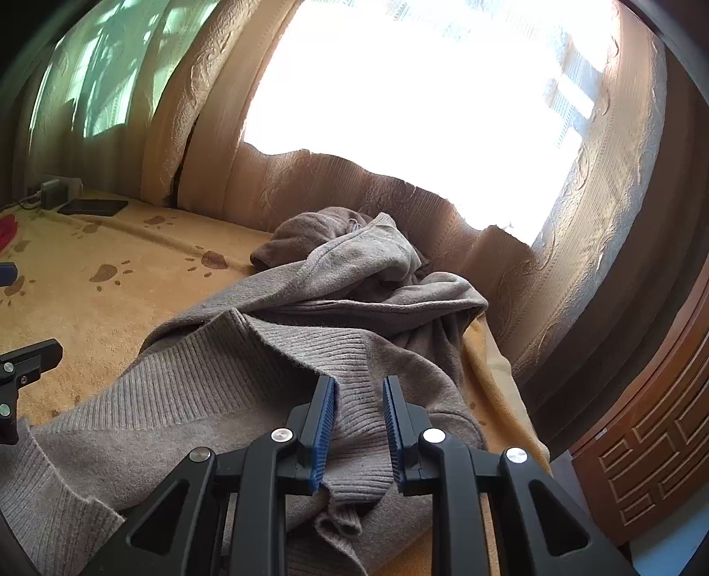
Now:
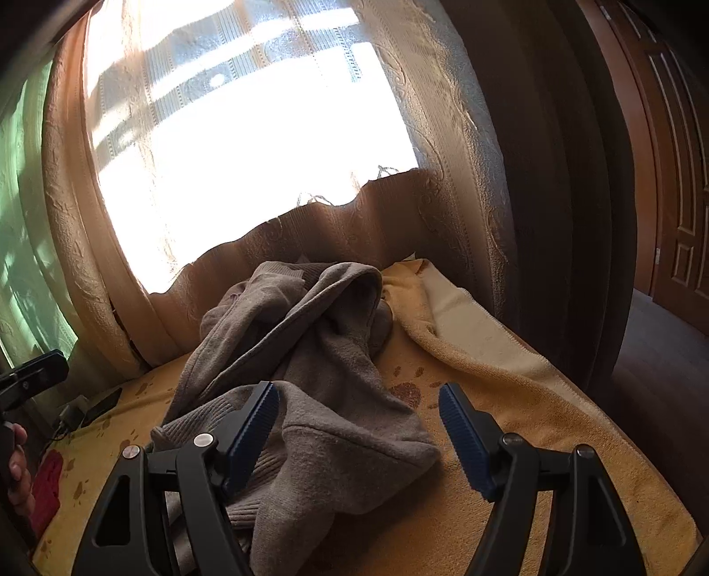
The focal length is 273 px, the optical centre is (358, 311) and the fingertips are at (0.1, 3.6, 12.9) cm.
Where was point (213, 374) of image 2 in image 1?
[327, 292]
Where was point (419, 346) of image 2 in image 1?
[480, 385]
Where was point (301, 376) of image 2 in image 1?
[422, 358]
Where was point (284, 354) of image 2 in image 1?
[412, 328]
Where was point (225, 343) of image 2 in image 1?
[351, 269]
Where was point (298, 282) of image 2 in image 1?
[418, 262]
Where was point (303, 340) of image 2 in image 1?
[426, 325]
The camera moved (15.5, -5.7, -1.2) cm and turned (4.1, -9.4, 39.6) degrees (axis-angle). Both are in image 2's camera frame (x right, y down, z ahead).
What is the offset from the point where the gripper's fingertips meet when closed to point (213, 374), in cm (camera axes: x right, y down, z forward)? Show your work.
In image 1: (327, 292)
Lens distortion: too large to triangulate
Estimated depth: about 24.2 cm
Right of the camera: about -14.6 cm
Down from the camera: about 6.4 cm
Offset = (right, down, depth) - fingertips = (-14.6, 6.4, 24.2) - (0.1, 3.6, 12.9) = (-14.7, 2.8, 11.3) cm
Between the fingers? no
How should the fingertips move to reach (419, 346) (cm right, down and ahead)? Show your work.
In image 1: (480, 385)
Lens distortion: too large to triangulate
Estimated depth: about 28.7 cm
Right of the camera: about 6.6 cm
Down from the camera: about 3.8 cm
Offset = (right, down, depth) - fingertips = (6.6, 3.8, 28.7) - (0.1, 3.6, 12.9) = (6.5, 0.2, 15.8) cm
Between the fingers? no
